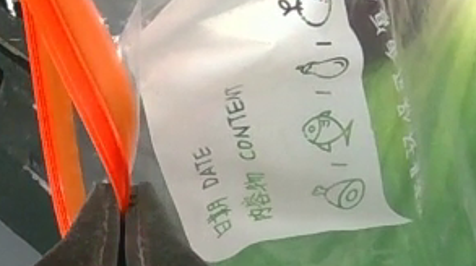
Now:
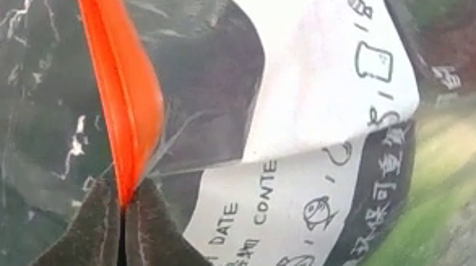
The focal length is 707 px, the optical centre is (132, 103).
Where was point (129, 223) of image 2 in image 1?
on the gripper
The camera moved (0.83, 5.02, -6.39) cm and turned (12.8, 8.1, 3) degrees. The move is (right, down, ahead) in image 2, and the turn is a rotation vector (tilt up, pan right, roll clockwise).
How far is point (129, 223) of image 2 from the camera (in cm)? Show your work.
Same point in image 1: it moves with the camera, so can't triangulate
Depth by eye ≈ 11.8 cm
